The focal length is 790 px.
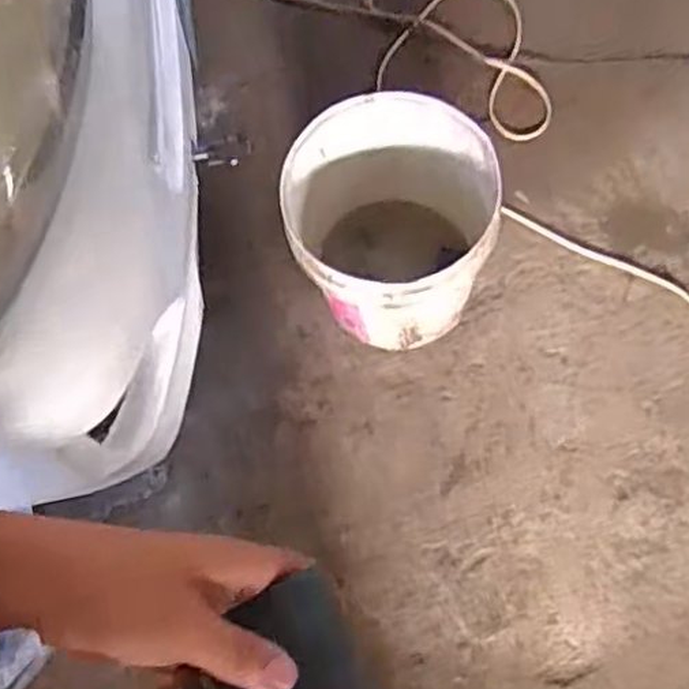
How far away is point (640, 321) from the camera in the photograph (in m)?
1.273

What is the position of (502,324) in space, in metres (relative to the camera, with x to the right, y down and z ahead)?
(0.261, -0.034, 1.296)

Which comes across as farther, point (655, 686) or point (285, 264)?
point (285, 264)

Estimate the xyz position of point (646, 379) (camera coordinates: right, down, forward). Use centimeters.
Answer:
(47.7, 5.6, 124.3)

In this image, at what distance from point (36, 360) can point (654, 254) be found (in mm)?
1019

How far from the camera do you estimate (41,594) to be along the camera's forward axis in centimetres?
33.6

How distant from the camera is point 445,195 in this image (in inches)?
51.13

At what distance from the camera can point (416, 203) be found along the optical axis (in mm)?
1306

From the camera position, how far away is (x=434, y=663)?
114.6 cm

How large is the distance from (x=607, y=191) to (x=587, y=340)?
0.905 ft

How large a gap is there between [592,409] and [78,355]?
82.7 centimetres

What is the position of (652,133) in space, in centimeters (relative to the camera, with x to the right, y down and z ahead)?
(54.7, -37.5, 139.6)

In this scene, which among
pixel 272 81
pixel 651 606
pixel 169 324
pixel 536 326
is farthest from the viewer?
pixel 272 81

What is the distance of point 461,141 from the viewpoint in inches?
43.09

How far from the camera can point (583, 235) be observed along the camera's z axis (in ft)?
4.358

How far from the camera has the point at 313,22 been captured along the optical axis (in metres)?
1.524

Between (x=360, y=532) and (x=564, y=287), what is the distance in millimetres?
522

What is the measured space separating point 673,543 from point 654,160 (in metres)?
0.653

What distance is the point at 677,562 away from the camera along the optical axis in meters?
1.152

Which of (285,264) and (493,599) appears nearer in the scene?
(493,599)

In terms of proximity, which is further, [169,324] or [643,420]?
[643,420]

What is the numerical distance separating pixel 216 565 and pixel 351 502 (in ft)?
2.886

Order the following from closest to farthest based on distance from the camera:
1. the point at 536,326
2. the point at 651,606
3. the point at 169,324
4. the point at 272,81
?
the point at 169,324 < the point at 651,606 < the point at 536,326 < the point at 272,81
